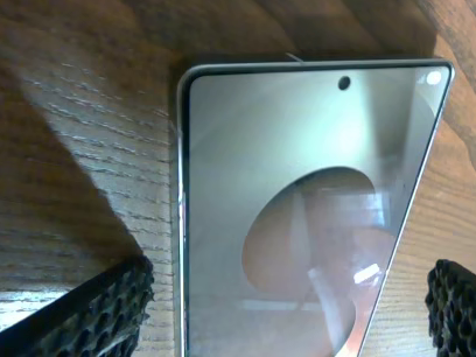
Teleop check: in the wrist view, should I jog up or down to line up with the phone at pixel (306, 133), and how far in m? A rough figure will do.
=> 0.03 m up.
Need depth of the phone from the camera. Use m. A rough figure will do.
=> 0.09 m.
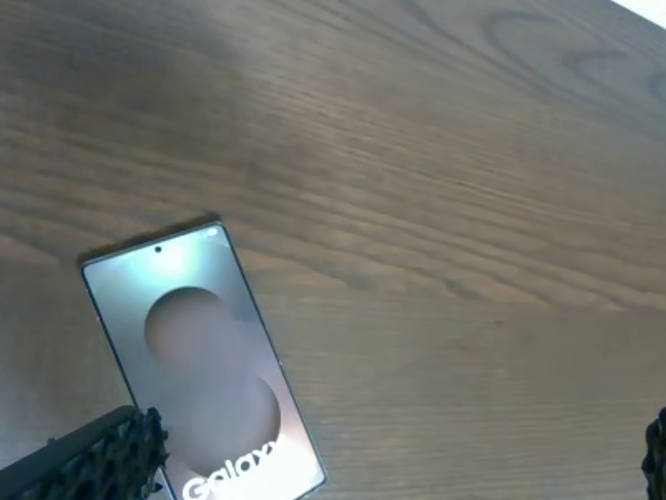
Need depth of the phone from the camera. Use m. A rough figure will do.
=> 0.29 m.
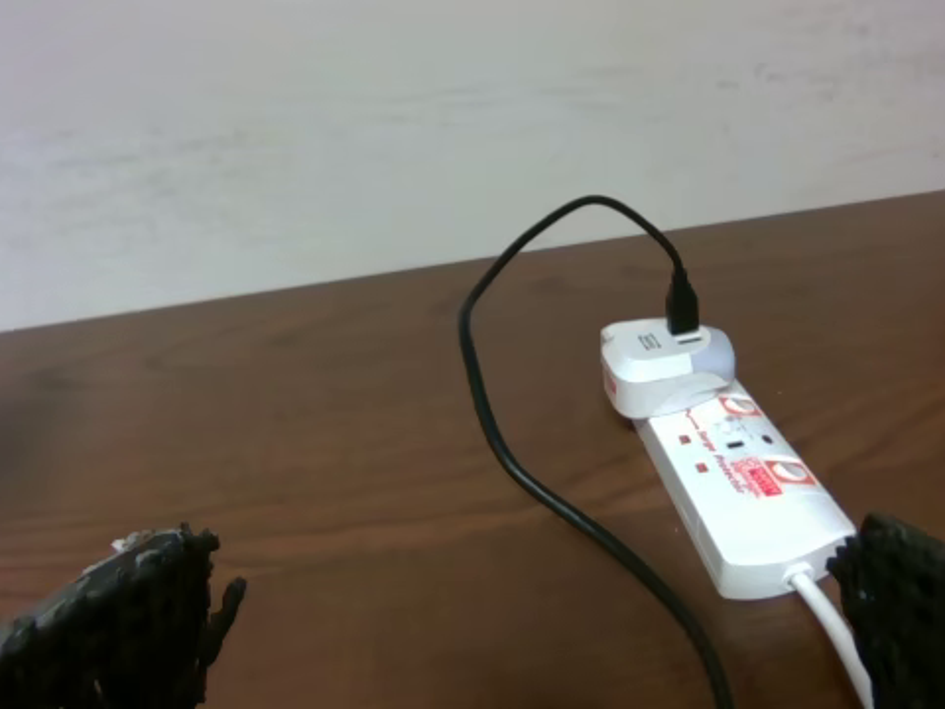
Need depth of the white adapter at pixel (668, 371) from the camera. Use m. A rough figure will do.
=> 0.34 m.
